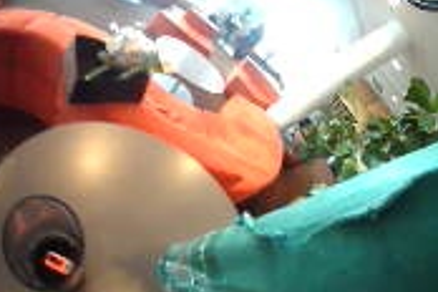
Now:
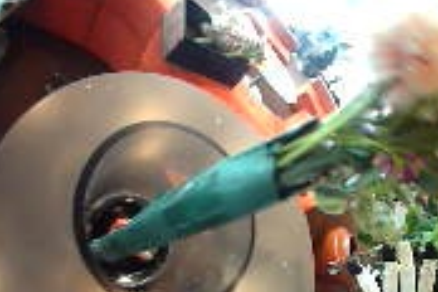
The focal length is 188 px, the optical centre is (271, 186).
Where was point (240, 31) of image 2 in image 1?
[134, 47]
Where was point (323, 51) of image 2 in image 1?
[249, 30]
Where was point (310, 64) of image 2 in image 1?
[241, 45]
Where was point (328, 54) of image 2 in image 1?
[254, 32]
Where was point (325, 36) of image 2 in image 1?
[248, 15]
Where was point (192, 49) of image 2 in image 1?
[88, 86]
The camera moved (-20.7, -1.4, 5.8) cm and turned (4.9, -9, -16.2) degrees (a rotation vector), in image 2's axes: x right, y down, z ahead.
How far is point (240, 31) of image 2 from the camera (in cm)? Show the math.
Same point in image 1: (134, 47)
Lens distortion: too large to triangulate
Depth by eye ≈ 76.2 cm
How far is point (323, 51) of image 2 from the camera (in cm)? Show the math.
Same point in image 1: (249, 30)
Lens distortion: too large to triangulate
Depth by eye ≈ 443.3 cm
